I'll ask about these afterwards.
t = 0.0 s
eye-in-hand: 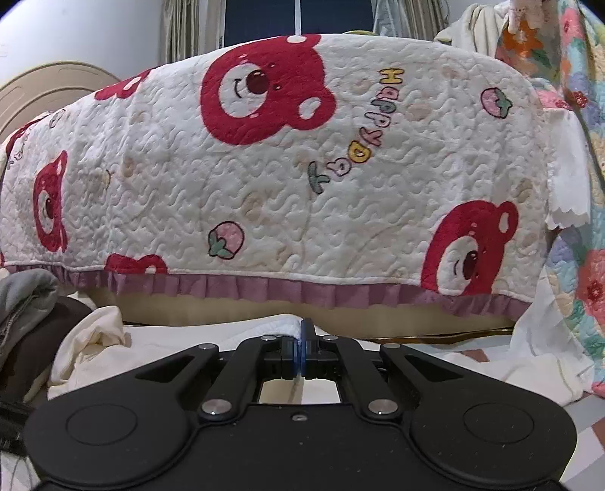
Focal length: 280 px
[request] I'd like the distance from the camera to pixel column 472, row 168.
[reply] 387 millimeters
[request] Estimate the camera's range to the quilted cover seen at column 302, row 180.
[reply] 436 millimeters
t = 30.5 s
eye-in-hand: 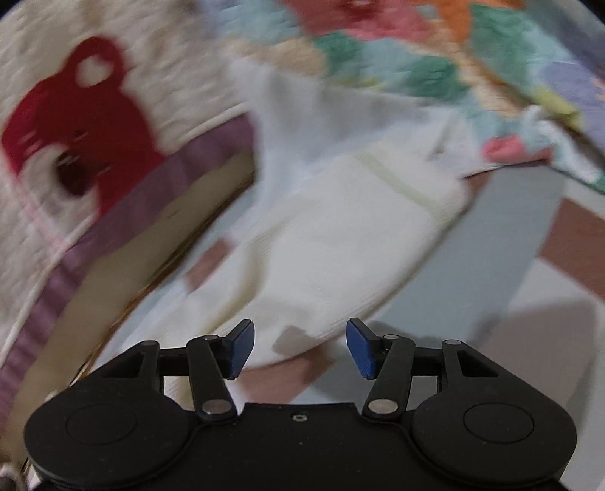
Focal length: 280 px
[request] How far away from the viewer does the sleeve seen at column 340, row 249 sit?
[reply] 188 millimeters
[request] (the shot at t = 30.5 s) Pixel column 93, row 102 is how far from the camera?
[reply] 200 millimeters
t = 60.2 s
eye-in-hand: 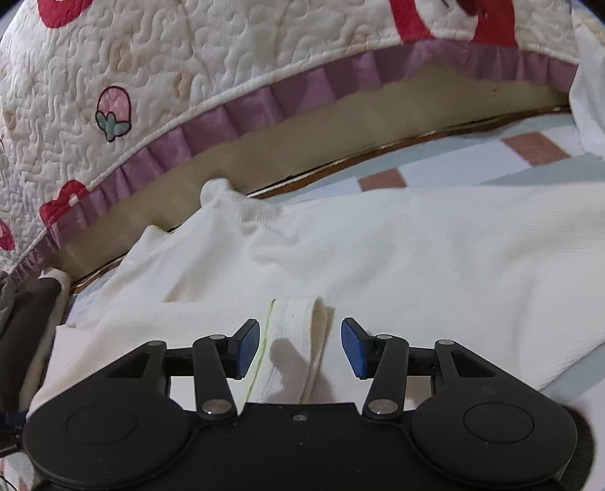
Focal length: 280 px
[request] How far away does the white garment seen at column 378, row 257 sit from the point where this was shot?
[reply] 177 millimeters
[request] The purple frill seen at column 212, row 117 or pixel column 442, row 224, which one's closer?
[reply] pixel column 442, row 224
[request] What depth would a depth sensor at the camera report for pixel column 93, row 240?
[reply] 413 millimeters
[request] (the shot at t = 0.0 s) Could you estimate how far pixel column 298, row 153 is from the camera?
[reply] 424 millimeters
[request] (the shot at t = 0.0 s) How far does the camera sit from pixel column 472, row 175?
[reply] 389 millimeters
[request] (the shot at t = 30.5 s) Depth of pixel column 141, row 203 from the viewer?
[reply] 279 millimeters
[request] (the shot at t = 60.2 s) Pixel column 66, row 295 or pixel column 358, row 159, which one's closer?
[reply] pixel column 358, row 159
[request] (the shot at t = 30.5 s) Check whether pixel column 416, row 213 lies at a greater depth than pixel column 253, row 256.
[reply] no
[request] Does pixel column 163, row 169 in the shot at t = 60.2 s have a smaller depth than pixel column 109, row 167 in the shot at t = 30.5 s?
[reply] no
